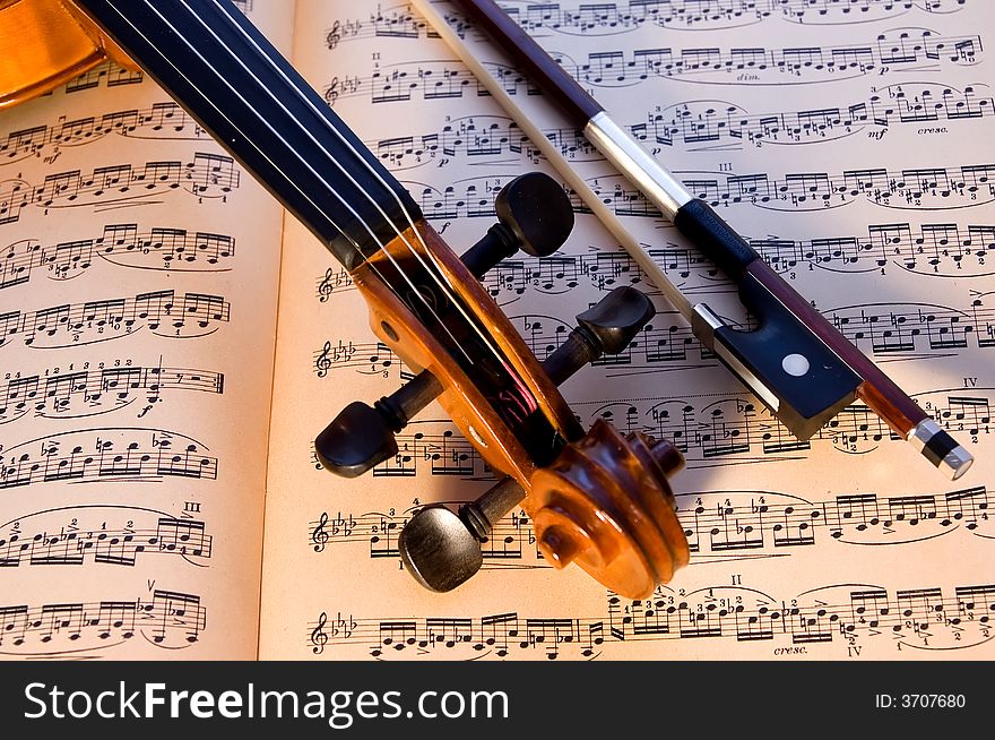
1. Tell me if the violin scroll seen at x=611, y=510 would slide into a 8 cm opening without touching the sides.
Yes
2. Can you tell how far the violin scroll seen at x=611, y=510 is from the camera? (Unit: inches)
16 in, roughly.
